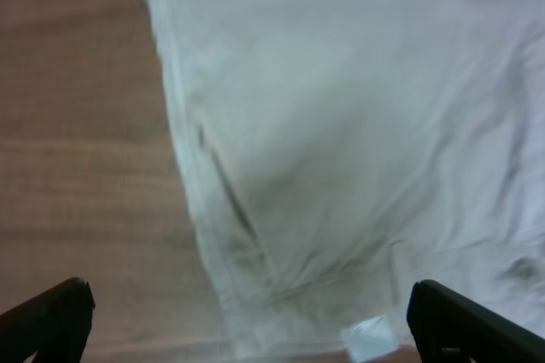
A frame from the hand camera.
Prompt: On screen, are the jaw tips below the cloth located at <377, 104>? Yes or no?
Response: yes

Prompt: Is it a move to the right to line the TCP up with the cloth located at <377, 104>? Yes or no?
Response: yes

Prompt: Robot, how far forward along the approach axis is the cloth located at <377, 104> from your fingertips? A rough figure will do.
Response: ~7 inches

